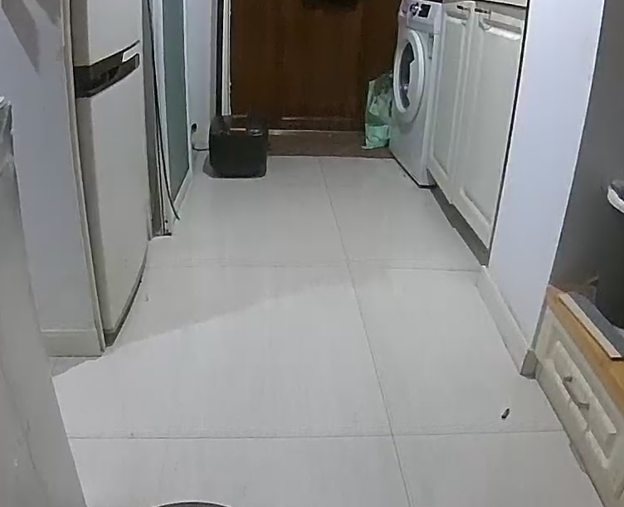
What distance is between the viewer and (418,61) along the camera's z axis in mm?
2610

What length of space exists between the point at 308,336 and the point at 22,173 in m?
0.833

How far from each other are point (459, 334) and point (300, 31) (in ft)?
7.047

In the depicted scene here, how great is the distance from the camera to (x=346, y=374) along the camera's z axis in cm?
146.9

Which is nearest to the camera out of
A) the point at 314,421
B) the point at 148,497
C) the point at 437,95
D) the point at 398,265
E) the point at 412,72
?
the point at 148,497

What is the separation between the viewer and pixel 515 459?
3.993 ft

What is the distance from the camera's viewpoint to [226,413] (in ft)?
4.322

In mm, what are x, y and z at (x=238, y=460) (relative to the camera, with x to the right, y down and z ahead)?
(-149, 413, 1186)

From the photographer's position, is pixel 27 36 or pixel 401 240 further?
pixel 401 240

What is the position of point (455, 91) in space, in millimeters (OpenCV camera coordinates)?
(523, -621, 2225)

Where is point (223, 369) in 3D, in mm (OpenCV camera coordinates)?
(-214, 277, 1467)

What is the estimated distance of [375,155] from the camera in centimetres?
319.8

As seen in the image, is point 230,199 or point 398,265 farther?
point 230,199

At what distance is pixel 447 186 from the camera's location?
2357mm

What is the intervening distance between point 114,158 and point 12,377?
36.56 inches

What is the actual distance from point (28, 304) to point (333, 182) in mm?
2080

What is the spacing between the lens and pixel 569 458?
4.008 feet

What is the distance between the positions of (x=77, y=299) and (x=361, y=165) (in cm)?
186.1

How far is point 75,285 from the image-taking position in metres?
1.421

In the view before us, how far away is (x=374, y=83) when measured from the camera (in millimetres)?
3156

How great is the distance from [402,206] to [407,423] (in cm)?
135.7

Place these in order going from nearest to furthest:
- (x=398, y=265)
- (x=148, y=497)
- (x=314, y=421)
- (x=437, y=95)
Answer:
(x=148, y=497) < (x=314, y=421) < (x=398, y=265) < (x=437, y=95)
